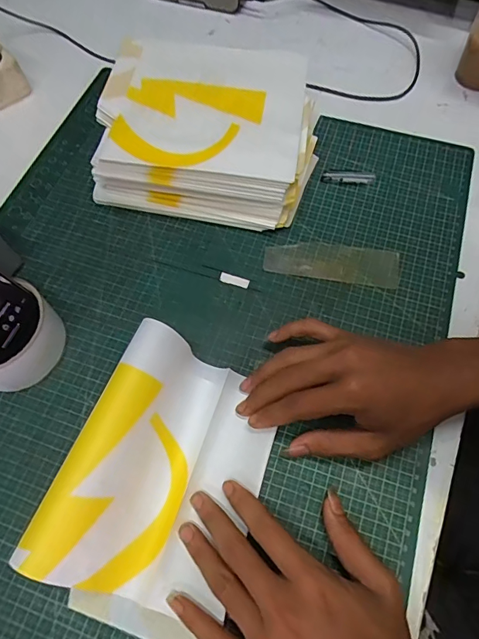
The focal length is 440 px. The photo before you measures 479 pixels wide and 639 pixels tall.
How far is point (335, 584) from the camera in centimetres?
25.9

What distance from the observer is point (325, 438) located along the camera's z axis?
1.047ft

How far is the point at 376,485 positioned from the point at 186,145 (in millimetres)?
329

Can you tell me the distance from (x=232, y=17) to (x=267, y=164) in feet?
1.150

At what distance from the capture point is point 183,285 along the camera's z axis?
16.09 inches

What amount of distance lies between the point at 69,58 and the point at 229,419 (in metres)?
0.521

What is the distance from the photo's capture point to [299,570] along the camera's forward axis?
26.3cm

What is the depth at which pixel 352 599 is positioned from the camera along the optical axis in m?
0.257

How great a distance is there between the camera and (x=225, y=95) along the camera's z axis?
43.0cm

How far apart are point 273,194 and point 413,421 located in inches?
8.84

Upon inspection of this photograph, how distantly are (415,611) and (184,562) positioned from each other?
0.159 meters

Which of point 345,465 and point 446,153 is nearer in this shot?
point 345,465

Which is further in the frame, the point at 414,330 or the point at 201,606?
the point at 414,330

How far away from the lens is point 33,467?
0.337 metres

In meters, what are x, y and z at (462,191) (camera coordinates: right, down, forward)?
(0.228, -0.131, 0.447)

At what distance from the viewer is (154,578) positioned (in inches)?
11.93

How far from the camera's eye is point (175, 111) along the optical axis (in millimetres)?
426

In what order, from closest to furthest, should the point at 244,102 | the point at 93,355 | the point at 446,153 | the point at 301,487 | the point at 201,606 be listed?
the point at 201,606
the point at 301,487
the point at 93,355
the point at 244,102
the point at 446,153

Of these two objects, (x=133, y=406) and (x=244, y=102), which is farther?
(x=244, y=102)

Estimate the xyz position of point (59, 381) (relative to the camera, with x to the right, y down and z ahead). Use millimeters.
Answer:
(-152, 53, 368)

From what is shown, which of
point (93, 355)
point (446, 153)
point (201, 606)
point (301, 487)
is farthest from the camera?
point (446, 153)

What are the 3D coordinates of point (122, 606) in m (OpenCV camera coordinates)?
(-0.079, 0.193, 0.294)

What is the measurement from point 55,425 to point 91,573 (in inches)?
4.71
